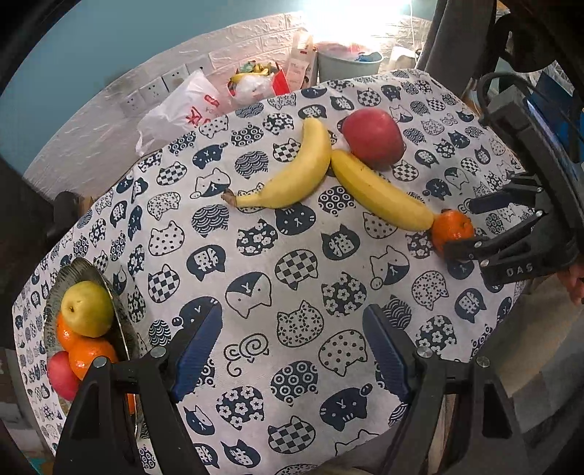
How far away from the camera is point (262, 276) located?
0.203m

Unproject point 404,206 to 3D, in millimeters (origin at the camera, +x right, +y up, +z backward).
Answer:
(111, 39, -195)

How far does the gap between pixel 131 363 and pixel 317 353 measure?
0.484 ft

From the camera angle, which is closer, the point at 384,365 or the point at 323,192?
the point at 384,365

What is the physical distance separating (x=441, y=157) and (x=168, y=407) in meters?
0.378

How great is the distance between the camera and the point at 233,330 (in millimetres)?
179

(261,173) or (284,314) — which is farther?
(261,173)

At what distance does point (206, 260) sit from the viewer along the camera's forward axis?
20.3 cm

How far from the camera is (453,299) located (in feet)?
0.569

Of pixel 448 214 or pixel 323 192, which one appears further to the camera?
pixel 323 192

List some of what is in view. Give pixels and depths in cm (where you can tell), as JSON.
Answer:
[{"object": "green apple", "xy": [86, 309]}, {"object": "cat-print tablecloth", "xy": [292, 278], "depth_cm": 20.4}, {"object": "orange", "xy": [451, 227], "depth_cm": 17.5}, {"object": "grey bin", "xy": [347, 66], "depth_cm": 52.8}, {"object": "dark bowl", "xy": [124, 329], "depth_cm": 14.8}]

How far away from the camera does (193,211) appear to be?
0.222m

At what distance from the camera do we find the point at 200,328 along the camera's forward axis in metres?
0.090

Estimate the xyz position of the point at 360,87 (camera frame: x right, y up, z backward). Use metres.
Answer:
(0.109, 0.248, -0.272)

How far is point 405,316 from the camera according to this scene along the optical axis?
17.9 centimetres

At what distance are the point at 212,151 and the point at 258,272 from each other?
0.166 metres

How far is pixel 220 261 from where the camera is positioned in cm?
20.5

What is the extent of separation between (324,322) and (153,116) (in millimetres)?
694
